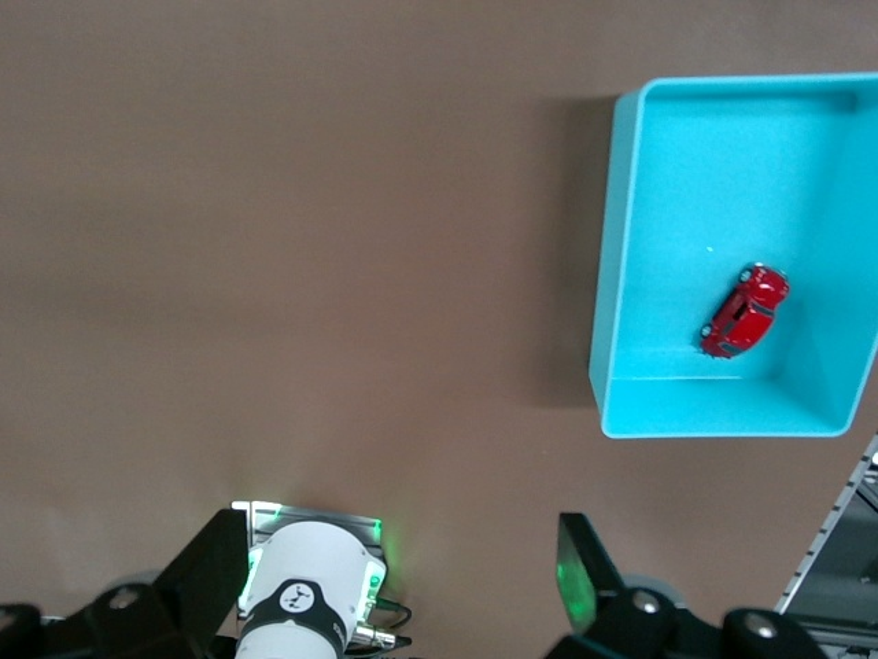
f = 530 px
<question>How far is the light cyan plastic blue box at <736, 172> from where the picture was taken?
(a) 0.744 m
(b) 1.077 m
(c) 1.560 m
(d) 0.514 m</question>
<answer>(d) 0.514 m</answer>
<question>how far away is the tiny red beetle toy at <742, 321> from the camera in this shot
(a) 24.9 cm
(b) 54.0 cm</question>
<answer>(b) 54.0 cm</answer>
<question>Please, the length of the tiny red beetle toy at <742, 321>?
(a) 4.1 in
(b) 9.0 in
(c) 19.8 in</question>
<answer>(a) 4.1 in</answer>
